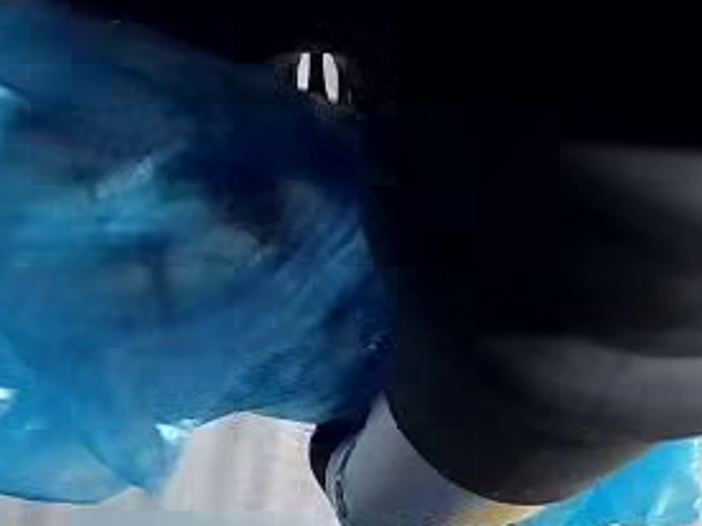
Q: How far does pixel x=235, y=351 sit from pixel x=44, y=191? Use inches. Digits only.
A: 1.4
Q: Could you estimate how far pixel x=235, y=351 is from the camera? Use inches. Digits only.
A: 4.4
Q: How far does pixel x=525, y=397 lie from the point of view of this shot? Use inches. Digits only.
A: 2.7
Q: distance camera pixel x=44, y=191
Use inches. Digits only.
A: 3.5
Q: Find the distance between pixel x=395, y=349 and the camera. Use inches. Digits only.
A: 3.4
Q: From where this photo was taken, how far away is pixel x=469, y=405? Use inches. Digits only.
A: 2.9
